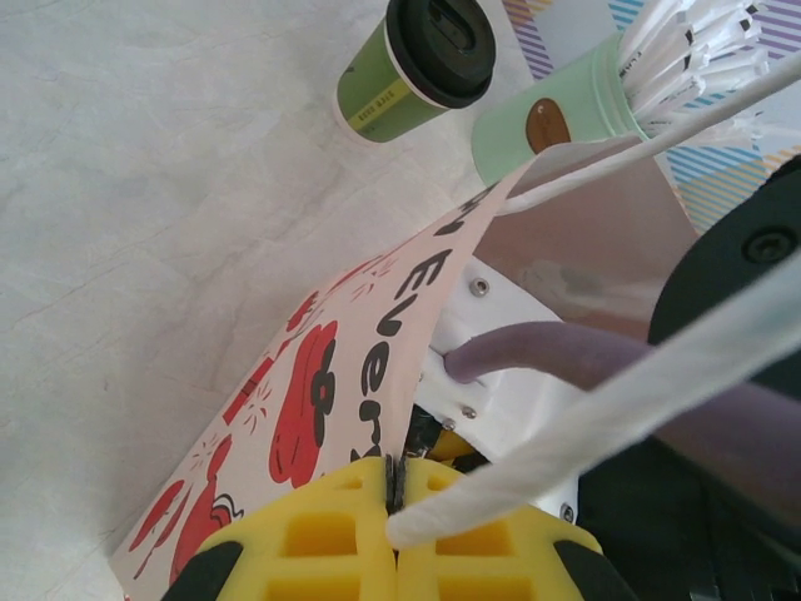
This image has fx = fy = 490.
If this picture were projected onto a screen, which side would the mint cup be on for the audience in front: right or left?
Options: left | right
Answer: right
If the mint cup were nudged slightly to the right from the camera's view, would the mint cup and the takeout coffee end up further apart or closer together?
Options: further apart | closer together
Answer: further apart
